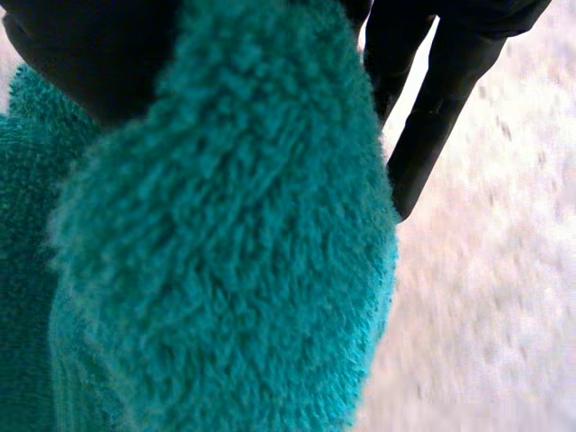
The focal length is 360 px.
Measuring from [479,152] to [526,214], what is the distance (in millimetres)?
119

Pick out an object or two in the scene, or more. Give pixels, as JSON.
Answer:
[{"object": "teal cloth", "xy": [226, 261]}]

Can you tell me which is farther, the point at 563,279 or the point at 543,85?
the point at 543,85

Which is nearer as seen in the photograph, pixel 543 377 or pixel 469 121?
pixel 543 377

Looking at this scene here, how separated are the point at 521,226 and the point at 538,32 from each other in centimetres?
41.1

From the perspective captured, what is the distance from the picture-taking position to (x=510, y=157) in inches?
22.58

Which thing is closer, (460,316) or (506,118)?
(460,316)

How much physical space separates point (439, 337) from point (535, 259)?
19.9cm

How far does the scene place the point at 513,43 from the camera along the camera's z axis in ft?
2.152

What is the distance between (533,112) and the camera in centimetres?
61.0

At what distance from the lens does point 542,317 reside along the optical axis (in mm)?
490

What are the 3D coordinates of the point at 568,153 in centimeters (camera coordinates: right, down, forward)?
(47.7, -10.0, 59.0)

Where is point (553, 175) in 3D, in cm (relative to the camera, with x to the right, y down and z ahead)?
(43.7, -6.1, 57.2)

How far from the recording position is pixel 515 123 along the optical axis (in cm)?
59.7

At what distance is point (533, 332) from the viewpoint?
1.577 ft

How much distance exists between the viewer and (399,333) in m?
0.460

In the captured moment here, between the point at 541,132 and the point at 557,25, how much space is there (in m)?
0.263

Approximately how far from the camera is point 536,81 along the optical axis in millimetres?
634
